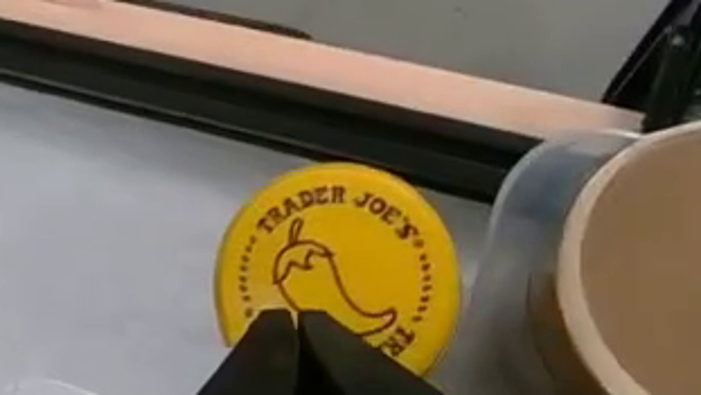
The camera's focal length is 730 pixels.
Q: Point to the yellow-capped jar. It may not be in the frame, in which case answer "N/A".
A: (336, 265)
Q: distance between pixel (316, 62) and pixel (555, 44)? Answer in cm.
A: ~99.9 cm.
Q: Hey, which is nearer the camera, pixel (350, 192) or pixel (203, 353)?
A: Pixel (350, 192).
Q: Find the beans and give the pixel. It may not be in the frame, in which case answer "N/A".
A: N/A
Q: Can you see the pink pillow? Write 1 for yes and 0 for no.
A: 0
